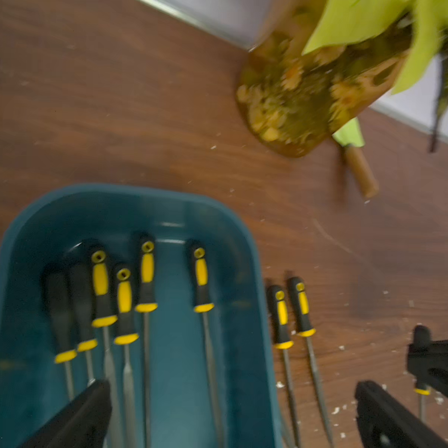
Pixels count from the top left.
Ignoring sideways offset, the dark teal storage box at (103, 212) is ahead of the fingertips along the gripper's axis by 4.6 inches.
Seen from the hand camera, aiming at the dark teal storage box at (103, 212) calls for a shift up.
The lateral move that lines the hand up with the dark teal storage box at (103, 212) is 3.7 inches left.
